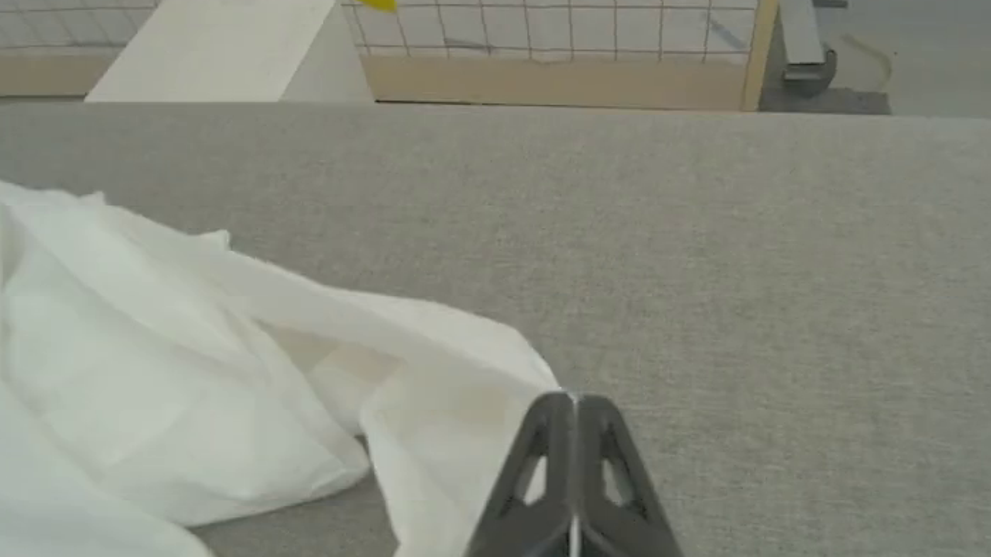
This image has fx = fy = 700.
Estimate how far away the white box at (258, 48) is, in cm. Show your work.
Physical size ≈ 25.2 cm
Edges: (124, 48), (355, 48)
Apparent size = 355 - 124 = 231 px
Distance = focal length · physical size / apparent size = 700 · 25.2 / 231 = 76.4 cm
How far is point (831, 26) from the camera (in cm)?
91.4
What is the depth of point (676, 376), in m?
0.207
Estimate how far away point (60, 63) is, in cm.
91.1
